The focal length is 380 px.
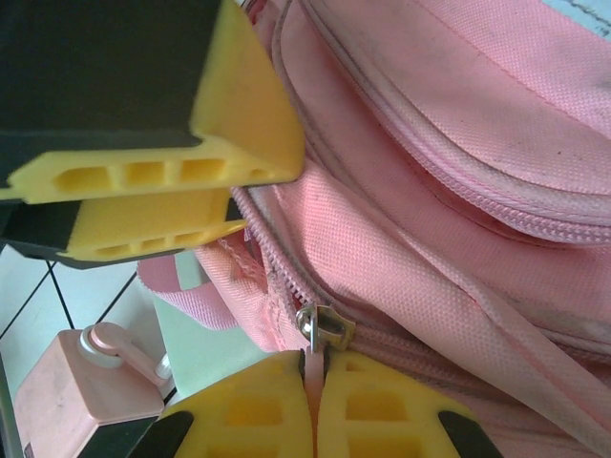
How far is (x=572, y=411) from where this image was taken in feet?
0.236

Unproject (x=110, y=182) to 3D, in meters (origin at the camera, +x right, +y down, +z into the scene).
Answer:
(-0.039, -0.010, 0.074)

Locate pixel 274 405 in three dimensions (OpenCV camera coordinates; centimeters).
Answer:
(-0.6, 3.1, 6.8)

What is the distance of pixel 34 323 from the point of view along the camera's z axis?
0.356m

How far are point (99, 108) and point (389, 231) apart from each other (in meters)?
0.062

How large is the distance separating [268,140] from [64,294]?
1.135 feet

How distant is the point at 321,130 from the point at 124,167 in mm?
63

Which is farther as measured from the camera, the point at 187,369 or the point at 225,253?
the point at 187,369

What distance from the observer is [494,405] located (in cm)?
8.4

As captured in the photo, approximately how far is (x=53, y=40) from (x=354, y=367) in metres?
0.081

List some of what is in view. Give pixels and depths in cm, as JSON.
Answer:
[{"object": "metal slider", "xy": [320, 326], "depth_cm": 8.0}]

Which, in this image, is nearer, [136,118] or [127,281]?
[136,118]

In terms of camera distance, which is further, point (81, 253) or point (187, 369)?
point (187, 369)

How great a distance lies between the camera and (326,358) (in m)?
0.084

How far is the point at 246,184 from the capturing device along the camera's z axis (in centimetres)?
9.4

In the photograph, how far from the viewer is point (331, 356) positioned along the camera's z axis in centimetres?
8.4

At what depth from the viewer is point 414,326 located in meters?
0.080

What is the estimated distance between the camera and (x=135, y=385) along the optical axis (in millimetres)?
248
